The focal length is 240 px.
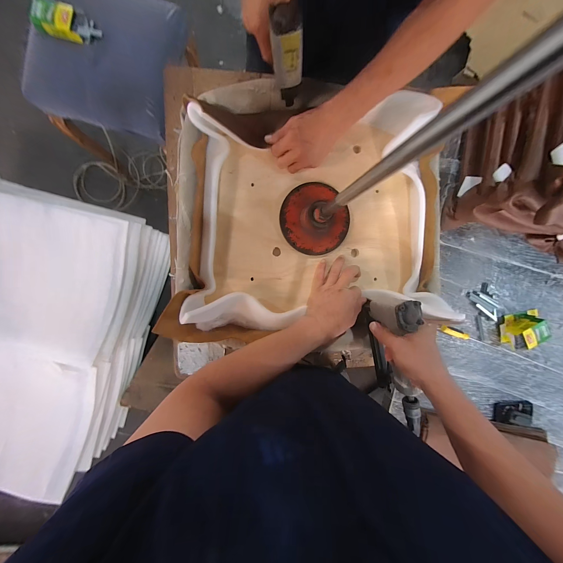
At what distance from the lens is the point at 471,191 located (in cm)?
82.9

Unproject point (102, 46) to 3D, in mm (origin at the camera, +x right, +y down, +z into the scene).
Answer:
(-570, -750, 774)

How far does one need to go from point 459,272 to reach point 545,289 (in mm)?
380

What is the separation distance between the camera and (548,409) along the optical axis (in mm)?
1001

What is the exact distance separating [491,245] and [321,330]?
945mm

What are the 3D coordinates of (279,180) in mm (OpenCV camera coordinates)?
(-4, -204, 490)

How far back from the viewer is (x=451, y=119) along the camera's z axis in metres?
0.160

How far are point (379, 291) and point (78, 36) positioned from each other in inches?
45.75

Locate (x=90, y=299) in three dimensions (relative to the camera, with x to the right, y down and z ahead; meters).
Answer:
(-0.806, 0.075, 1.026)

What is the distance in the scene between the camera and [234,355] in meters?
0.359

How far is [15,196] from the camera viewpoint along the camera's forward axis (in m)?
0.912

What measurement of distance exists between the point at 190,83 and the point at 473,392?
137.1cm

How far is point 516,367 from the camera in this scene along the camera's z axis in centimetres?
96.9

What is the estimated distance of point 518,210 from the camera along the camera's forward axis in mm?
745

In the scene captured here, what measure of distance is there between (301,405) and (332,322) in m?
0.203

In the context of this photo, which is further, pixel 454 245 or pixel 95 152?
pixel 95 152

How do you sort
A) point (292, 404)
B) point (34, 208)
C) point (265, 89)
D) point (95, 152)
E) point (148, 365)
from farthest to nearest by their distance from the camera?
point (148, 365)
point (95, 152)
point (34, 208)
point (265, 89)
point (292, 404)

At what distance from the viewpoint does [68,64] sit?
778 millimetres

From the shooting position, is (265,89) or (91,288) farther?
(91,288)

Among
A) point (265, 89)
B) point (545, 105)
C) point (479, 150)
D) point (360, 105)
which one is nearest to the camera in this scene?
point (360, 105)

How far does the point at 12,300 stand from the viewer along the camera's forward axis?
97.0cm

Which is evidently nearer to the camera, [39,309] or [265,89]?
[265,89]

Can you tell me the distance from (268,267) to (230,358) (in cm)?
21.3
